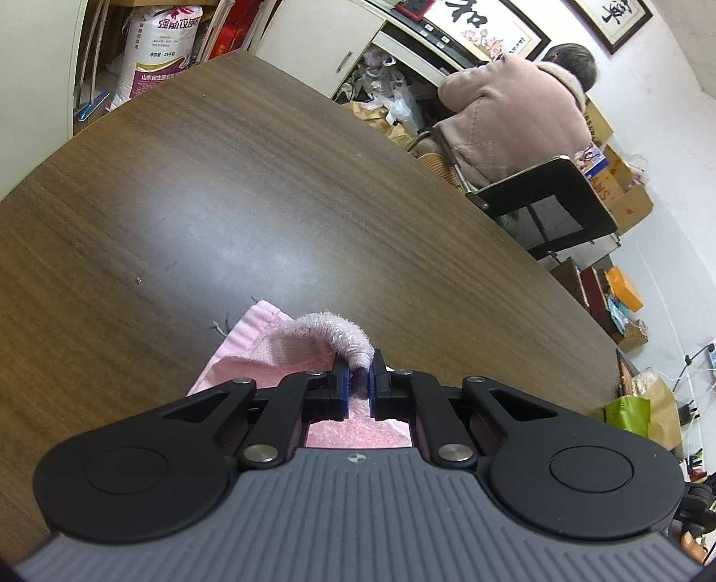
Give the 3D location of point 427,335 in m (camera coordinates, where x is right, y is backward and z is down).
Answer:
(0.058, -0.282, 0.053)

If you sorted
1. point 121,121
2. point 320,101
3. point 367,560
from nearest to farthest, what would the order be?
point 367,560 → point 121,121 → point 320,101

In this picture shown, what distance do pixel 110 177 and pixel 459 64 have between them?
1345 millimetres

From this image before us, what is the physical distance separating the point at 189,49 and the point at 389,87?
0.928 metres

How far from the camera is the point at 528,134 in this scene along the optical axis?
829 mm

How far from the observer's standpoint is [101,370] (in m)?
0.131

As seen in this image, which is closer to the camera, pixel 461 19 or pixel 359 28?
pixel 359 28

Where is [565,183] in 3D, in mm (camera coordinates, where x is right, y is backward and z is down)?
(496, -674, -220)

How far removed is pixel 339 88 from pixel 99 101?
1.041m

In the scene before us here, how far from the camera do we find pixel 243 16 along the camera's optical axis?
1050mm

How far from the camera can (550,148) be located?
83.7 cm

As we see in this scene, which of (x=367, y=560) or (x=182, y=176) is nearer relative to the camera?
(x=367, y=560)

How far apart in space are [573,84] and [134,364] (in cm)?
117.9

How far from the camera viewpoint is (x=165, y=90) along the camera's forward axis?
0.834ft

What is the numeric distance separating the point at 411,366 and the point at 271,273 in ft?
0.425

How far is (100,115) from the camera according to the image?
3.097ft

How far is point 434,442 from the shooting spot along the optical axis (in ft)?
0.207

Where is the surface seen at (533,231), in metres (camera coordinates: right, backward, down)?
(0.542, -0.942, -0.137)

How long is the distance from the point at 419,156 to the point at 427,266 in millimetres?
830

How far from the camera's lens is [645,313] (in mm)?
1212

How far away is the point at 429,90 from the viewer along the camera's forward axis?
1.422 meters

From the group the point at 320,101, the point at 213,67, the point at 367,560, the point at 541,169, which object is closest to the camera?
the point at 367,560
